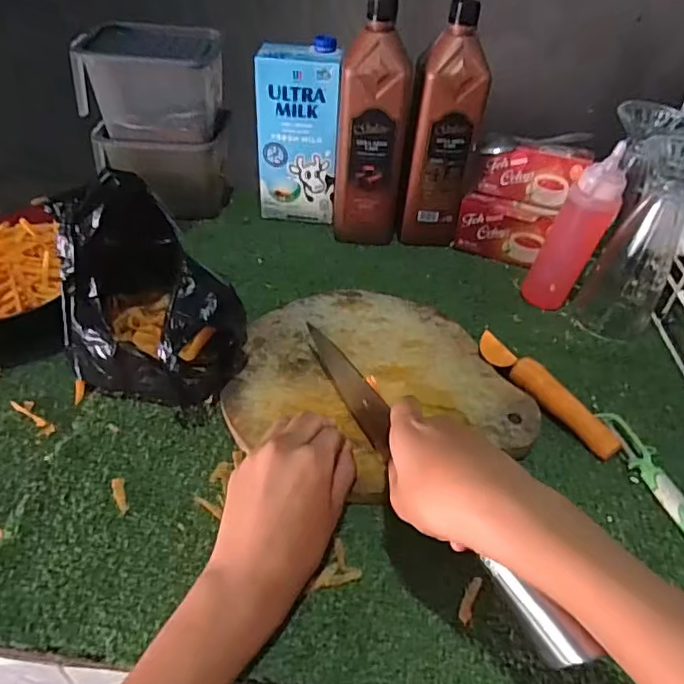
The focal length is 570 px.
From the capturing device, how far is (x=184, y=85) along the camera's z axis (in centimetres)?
67.2

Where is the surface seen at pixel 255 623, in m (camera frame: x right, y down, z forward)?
(-0.049, 0.161, 0.323)

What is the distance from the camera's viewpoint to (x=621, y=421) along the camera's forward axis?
0.50 metres

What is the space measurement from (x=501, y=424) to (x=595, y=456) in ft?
0.28

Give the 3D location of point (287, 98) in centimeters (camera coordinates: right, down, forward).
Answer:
(-6.1, -27.4, 63.7)

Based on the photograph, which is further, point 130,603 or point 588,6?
point 588,6

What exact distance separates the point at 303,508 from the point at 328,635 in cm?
8.0

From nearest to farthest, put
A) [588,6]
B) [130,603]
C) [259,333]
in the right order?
[130,603] < [259,333] < [588,6]

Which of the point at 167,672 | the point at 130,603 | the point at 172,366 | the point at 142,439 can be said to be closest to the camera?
the point at 167,672

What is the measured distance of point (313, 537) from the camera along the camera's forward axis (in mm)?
352

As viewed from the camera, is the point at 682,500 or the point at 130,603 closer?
the point at 130,603

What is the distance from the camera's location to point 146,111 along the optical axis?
0.67m

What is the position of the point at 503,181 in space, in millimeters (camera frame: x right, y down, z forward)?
(191, -190, 669)

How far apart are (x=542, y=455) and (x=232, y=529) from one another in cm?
26.5

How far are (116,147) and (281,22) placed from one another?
3.178ft

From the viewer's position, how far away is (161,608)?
0.35 m

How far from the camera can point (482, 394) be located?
493mm

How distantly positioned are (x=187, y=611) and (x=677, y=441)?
0.43 metres

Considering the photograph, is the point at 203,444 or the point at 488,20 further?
the point at 488,20

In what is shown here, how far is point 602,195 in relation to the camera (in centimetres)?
53.7

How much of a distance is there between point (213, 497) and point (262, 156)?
0.43 metres

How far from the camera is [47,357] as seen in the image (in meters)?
0.52

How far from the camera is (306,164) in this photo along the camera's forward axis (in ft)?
2.25
